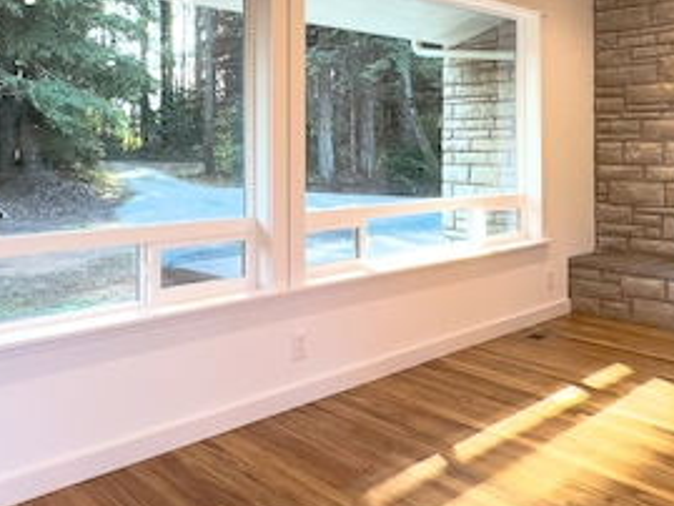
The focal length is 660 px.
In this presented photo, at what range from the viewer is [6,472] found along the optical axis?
238 cm

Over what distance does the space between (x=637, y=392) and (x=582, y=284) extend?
1.56 m

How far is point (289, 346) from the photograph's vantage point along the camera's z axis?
3.22m

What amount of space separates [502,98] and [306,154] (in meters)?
1.95

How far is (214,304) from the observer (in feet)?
9.41

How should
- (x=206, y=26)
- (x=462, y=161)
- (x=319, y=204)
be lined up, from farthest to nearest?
(x=462, y=161) → (x=319, y=204) → (x=206, y=26)

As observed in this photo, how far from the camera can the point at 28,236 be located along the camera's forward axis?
241 cm

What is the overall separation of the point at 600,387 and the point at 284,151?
2.03m

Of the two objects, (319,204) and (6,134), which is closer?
(6,134)

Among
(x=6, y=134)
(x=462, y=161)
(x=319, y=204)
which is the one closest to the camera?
(x=6, y=134)

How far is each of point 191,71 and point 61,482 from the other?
1701 millimetres

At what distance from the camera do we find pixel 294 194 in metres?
3.10

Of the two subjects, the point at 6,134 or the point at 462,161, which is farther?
the point at 462,161

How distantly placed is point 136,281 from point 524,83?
10.2ft

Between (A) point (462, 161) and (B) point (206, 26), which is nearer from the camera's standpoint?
(B) point (206, 26)

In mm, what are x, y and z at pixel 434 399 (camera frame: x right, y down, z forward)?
(454, 665, 3418)

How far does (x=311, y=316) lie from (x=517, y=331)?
185cm

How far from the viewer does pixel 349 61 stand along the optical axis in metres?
3.49

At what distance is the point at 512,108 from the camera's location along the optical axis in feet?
15.1

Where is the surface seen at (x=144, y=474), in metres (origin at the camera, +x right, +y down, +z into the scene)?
(-0.74, 0.80, 2.63)

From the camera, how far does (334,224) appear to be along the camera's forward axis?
3.43 metres

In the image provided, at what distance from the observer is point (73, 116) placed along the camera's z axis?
8.34 ft

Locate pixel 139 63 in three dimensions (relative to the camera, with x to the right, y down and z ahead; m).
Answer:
(-0.86, -0.82, 2.70)
